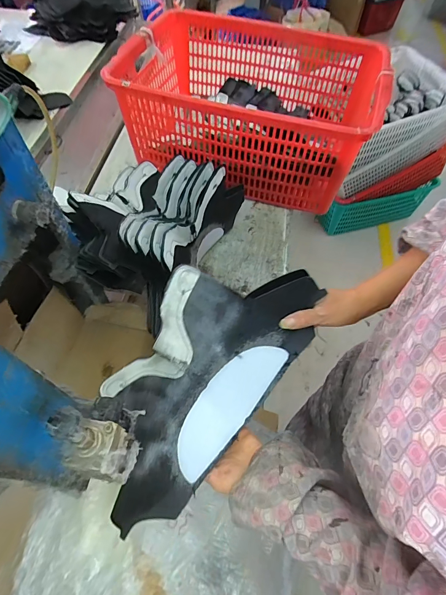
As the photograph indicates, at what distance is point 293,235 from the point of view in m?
1.737

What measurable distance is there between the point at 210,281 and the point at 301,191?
0.431 metres

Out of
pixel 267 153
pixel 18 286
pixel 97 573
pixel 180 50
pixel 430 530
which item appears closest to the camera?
pixel 430 530

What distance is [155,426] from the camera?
1.461 ft

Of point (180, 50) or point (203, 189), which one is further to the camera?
point (180, 50)

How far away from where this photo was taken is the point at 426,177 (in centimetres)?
156.8

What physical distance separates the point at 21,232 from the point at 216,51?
2.549 feet

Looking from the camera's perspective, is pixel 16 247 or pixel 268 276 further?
pixel 268 276

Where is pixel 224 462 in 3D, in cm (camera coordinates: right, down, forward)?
(0.2, 20.3, 42.0)

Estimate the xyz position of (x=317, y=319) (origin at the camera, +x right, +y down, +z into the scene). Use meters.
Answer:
(0.119, 0.027, 0.429)

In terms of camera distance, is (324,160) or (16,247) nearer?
(16,247)

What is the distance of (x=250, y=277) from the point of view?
2.402 feet

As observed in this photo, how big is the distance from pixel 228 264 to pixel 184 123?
30.5 cm

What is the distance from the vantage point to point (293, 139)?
67.0cm

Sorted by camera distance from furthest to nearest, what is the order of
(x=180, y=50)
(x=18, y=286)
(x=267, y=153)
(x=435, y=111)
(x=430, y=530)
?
1. (x=435, y=111)
2. (x=180, y=50)
3. (x=267, y=153)
4. (x=18, y=286)
5. (x=430, y=530)

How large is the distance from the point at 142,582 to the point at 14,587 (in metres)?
0.187

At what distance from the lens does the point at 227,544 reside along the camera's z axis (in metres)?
0.542

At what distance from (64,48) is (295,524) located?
5.088ft

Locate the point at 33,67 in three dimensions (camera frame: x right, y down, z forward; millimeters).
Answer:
(-641, -776, 1157)

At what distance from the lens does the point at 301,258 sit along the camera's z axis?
1815 millimetres

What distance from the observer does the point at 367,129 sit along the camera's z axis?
2.038 ft

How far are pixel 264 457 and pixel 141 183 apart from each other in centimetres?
58.8

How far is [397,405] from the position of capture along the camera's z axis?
0.881 ft
